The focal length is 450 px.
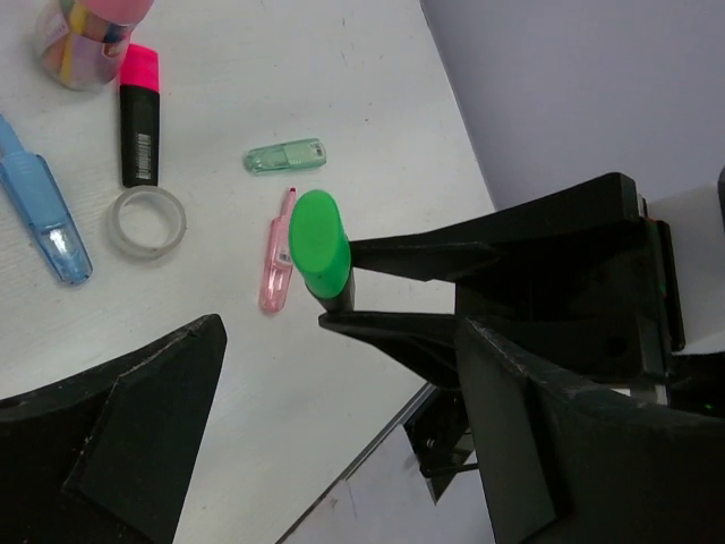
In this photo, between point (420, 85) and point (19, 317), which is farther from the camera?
point (420, 85)

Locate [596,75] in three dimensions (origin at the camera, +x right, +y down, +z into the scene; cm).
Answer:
(30.4, -25.2, 55.1)

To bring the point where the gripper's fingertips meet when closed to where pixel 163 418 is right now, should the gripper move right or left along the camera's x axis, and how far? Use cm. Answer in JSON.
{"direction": "left", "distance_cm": 3.9}

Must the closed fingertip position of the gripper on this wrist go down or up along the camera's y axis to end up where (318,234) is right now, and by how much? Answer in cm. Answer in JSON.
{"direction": "up", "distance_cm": 2.9}

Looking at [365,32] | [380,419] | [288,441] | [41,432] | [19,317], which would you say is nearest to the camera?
[41,432]

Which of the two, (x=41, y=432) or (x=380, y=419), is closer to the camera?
(x=41, y=432)

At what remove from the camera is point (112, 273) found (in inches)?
12.20

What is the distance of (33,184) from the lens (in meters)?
0.272

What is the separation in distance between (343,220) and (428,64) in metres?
0.284

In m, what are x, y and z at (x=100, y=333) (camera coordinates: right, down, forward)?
(-0.173, 0.039, 0.301)

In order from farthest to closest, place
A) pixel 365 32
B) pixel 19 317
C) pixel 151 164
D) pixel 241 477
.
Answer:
pixel 365 32, pixel 241 477, pixel 151 164, pixel 19 317

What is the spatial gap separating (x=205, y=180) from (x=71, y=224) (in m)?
0.108

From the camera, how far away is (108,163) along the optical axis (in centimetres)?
31.5

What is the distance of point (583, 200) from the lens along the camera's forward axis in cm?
16.7

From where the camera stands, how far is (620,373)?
0.143 meters

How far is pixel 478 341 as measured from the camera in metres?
0.120

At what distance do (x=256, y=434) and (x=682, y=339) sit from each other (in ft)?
1.025

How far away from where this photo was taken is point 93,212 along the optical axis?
30.6 centimetres

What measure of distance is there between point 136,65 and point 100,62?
0.047 meters

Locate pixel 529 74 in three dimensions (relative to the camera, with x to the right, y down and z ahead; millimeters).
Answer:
(238, -273, 597)

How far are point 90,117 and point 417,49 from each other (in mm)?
422

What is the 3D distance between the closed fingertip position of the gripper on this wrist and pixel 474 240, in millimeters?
71

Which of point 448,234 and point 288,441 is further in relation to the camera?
point 288,441

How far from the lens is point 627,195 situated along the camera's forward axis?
0.523 feet

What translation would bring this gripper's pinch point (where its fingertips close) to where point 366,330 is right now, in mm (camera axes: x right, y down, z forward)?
(11, 6, 41)

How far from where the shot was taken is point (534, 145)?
63.6 centimetres

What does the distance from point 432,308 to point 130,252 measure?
0.347m
